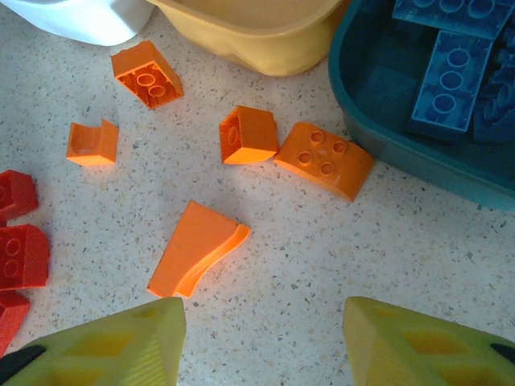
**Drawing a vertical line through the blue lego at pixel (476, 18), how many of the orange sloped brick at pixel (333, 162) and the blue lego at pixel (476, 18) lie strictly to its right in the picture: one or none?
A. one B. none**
B. none

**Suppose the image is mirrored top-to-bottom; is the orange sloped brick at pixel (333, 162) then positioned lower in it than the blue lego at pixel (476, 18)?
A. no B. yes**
A. no

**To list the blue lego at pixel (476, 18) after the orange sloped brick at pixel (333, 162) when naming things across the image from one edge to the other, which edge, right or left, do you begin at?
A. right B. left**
B. left

